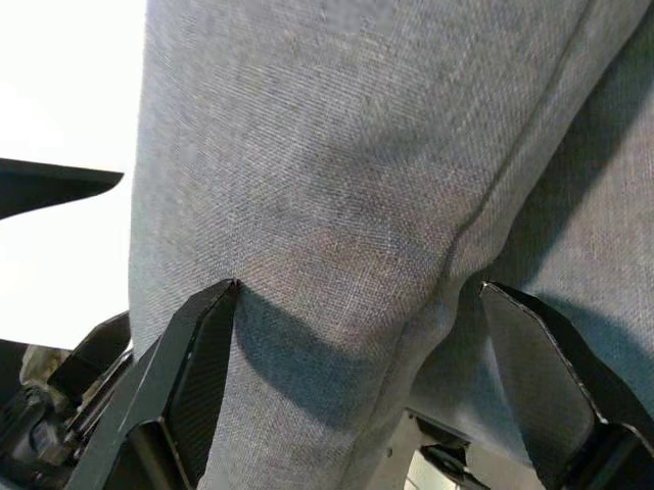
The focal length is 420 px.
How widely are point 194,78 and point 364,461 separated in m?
0.12

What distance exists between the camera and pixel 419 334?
10.6cm

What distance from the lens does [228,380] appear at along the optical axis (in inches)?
4.42

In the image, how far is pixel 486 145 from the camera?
0.08 meters

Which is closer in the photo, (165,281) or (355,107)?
(355,107)

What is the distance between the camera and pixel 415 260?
9.0cm

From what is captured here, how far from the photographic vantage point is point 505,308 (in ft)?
0.33

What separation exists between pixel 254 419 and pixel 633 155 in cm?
12.4

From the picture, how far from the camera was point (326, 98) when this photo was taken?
89 millimetres

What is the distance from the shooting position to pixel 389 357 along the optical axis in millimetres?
107

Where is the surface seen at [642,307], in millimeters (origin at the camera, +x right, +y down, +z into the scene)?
(85, 18, 111)

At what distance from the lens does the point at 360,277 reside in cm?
9.3

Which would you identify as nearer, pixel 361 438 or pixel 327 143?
pixel 327 143

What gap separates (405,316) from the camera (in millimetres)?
97

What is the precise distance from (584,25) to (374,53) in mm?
49

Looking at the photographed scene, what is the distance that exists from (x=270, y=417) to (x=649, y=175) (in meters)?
0.12

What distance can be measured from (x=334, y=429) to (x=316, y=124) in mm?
82

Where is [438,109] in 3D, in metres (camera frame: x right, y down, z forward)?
(0.025, -0.029, 0.091)

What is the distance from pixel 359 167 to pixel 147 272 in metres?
0.09

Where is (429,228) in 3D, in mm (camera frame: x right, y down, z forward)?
(22, -3, 87)
